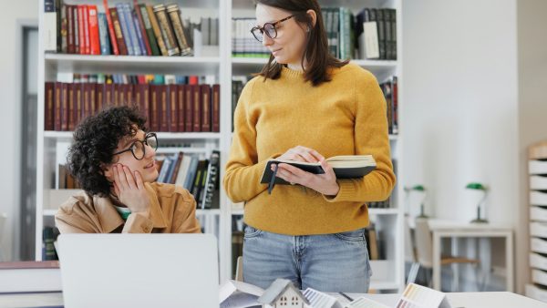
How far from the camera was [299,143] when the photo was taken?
159 centimetres

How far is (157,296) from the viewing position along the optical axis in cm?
91

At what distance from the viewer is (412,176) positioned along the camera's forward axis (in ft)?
21.3

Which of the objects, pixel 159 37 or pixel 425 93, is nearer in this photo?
pixel 159 37

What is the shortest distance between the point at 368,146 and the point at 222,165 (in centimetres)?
133

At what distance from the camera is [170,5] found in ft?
9.37

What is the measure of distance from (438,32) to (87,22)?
13.1 ft

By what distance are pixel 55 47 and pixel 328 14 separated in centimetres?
127

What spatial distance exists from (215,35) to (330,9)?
57 centimetres

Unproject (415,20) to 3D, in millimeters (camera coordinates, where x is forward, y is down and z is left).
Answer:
(6551, -1454, -1543)

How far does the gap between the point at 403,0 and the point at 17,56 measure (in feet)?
13.3

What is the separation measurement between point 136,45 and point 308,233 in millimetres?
1647

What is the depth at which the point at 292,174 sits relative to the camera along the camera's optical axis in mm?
1463

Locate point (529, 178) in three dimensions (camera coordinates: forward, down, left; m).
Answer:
(4.32, 0.17, -1.83)

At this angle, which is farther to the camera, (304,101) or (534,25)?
(534,25)

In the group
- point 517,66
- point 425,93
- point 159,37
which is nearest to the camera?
point 159,37

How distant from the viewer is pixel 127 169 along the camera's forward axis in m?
1.60

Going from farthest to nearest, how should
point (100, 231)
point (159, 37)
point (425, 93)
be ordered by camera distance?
point (425, 93) → point (159, 37) → point (100, 231)

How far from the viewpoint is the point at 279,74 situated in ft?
5.53

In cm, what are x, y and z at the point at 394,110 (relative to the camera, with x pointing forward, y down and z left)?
(288, -21, -58)

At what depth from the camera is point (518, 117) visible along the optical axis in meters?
4.34

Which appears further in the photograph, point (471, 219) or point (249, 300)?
point (471, 219)

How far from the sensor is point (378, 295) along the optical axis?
136cm
